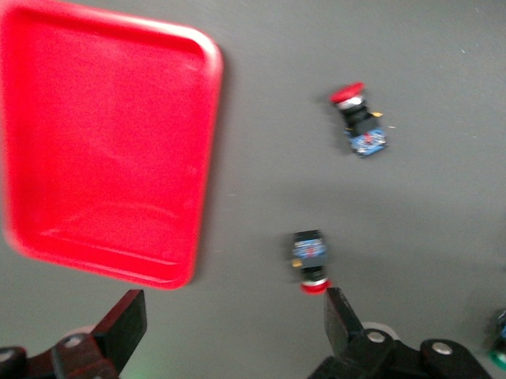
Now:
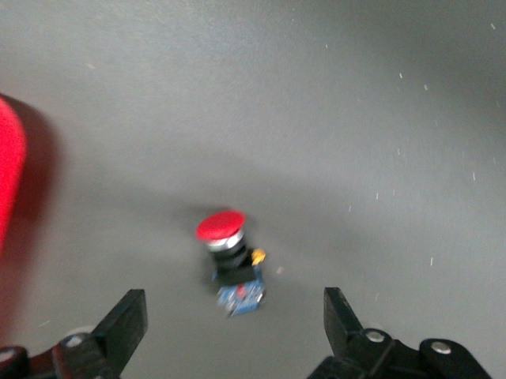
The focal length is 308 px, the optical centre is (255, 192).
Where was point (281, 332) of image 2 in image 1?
[404, 177]
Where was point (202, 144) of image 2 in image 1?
[328, 44]
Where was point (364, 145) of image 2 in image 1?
[450, 14]
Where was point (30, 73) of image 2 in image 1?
[216, 23]
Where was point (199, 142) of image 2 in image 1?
[327, 42]
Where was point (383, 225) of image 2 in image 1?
[475, 75]
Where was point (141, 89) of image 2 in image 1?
[284, 15]
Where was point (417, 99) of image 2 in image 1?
out of view
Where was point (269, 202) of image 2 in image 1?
[381, 76]
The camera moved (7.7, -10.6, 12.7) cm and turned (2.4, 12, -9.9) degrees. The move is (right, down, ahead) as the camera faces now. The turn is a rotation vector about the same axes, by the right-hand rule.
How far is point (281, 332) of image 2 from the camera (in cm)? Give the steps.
Match in image 1: (404, 177)
Lens distortion: small
With the camera's turn undone = (404, 177) rotated by (-2.4, -12, 9.9) degrees = (330, 209)
Disparity in y = 209 - 332 = -123 px
Pixels from centre = 209 - 192 = 17 px
Depth = (focal length * move down - pixels from centre * move ahead) / disparity = (308 * (-10.6) - 17 * 12.7) / (-123) = (-3264.8 - 215.9) / (-123) = -3480.7 / (-123) = 28.3 cm
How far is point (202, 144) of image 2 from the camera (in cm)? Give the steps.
Match in image 1: (328, 44)
Lens distortion: small
With the camera's turn undone = (328, 44) rotated by (-2.4, -12, 9.9) degrees = (284, 73)
Disparity in x = 284 - 202 = 82 px
Pixels from centre = 284 - 255 = 29 px
Depth = (focal length * move right - pixels from centre * move ahead) / disparity = (308 * 7.7 - 29 * 12.7) / 82 = (2371.6 - 368.3) / 82 = 2003.3 / 82 = 24.4 cm
